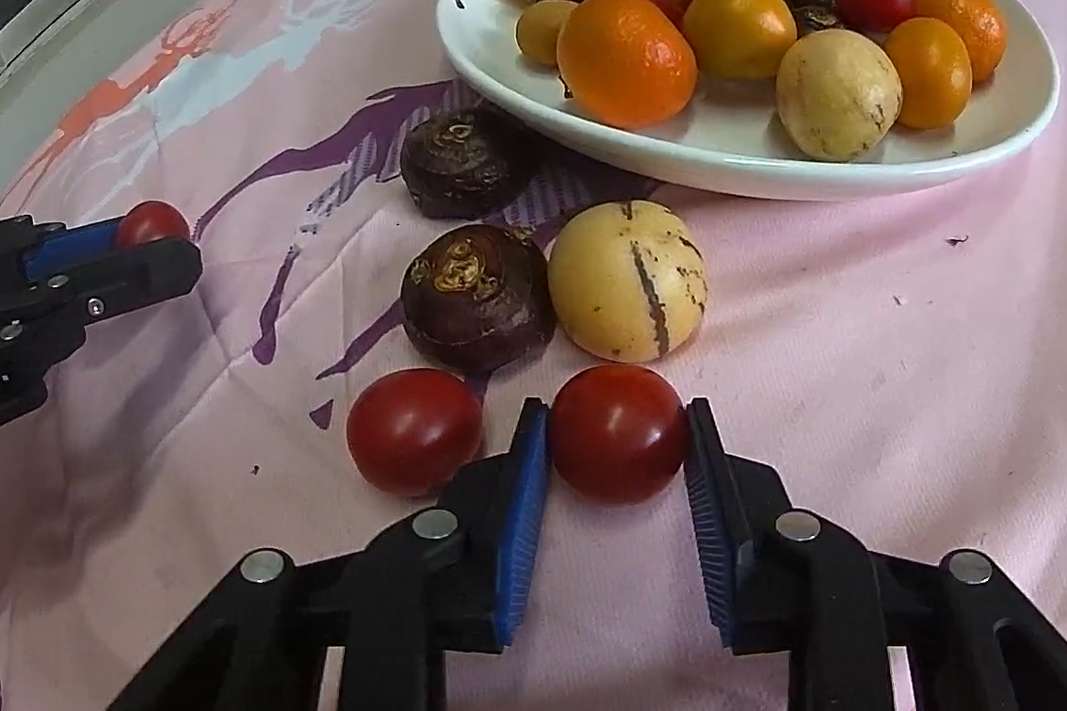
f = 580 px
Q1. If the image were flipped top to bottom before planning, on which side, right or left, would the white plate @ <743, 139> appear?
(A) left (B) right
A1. B

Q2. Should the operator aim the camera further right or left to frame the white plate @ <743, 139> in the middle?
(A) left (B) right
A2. B

